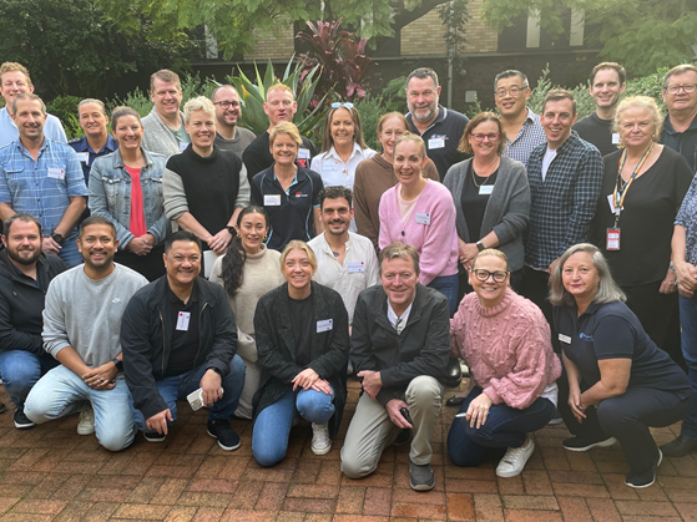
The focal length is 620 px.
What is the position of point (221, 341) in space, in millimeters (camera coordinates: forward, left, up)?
(4281, 883, -562)

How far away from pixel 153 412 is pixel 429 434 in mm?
1744

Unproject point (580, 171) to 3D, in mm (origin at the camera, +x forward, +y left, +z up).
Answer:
(4397, -1622, 628)

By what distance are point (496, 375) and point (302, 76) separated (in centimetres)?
675

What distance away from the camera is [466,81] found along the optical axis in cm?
2119

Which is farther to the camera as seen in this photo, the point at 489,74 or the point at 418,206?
the point at 489,74

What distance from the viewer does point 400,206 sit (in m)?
4.55

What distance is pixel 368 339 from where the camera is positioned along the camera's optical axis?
3.99 meters

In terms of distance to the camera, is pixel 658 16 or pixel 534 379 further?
pixel 658 16

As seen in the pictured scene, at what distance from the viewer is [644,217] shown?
4125 millimetres

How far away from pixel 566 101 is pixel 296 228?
7.24 ft

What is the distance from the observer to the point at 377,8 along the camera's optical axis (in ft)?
46.3

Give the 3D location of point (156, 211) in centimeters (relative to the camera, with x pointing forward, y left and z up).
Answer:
(501, 156, 41)

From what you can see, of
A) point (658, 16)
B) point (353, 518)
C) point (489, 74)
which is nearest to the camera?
point (353, 518)

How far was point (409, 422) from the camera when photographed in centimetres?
379

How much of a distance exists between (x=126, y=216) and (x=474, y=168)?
2.75m

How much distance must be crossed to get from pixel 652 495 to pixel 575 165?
217 centimetres

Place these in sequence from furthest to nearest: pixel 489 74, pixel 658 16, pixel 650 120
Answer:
pixel 489 74 > pixel 658 16 > pixel 650 120

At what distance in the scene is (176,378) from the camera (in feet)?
14.2

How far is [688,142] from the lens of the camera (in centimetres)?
448

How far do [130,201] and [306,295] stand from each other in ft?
5.84

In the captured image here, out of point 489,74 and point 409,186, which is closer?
point 409,186

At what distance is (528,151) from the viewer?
5041mm
